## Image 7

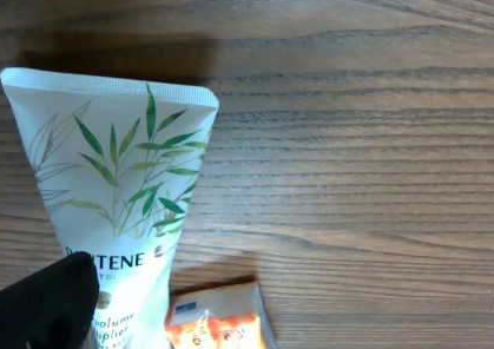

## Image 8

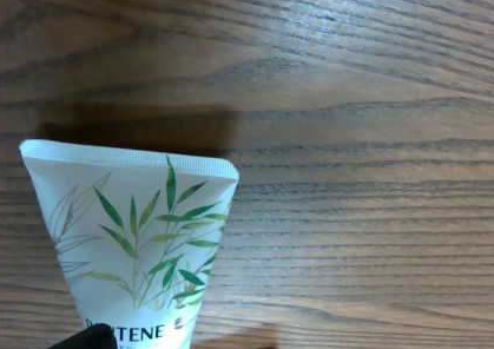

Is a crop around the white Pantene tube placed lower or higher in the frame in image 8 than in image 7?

lower

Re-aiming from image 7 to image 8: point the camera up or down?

up

